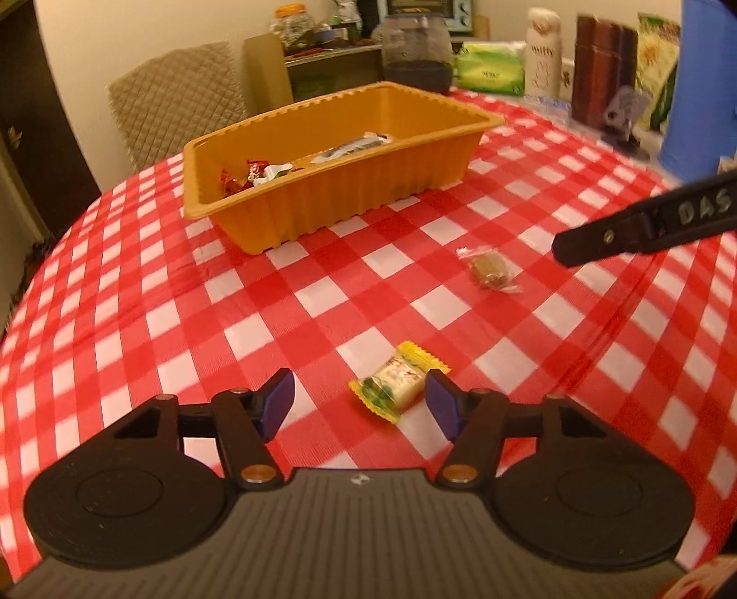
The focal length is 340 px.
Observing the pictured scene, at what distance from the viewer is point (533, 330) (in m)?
0.186

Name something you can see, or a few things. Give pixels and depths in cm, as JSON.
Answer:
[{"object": "yellow-wrapped candy", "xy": [399, 381], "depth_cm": 16.5}]

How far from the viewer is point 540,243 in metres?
0.239

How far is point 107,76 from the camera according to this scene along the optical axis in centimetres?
79.4

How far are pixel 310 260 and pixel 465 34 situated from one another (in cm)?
142.5

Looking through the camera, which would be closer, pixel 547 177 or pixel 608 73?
pixel 547 177

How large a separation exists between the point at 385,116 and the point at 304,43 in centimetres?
87.6

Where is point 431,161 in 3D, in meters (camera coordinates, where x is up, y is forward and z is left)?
(0.108, 0.267, -0.059)

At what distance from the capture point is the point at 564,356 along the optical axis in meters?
0.170

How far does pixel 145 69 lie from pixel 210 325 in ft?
3.389

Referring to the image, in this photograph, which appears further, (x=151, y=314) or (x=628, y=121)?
(x=628, y=121)

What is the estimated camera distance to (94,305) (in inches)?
9.84

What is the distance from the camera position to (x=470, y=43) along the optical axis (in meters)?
0.521

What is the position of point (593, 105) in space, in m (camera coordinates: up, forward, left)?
(0.298, 0.396, -0.375)

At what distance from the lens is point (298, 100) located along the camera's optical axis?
1.218 meters

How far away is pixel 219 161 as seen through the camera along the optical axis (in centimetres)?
34.7

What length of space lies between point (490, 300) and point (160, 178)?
0.479 m
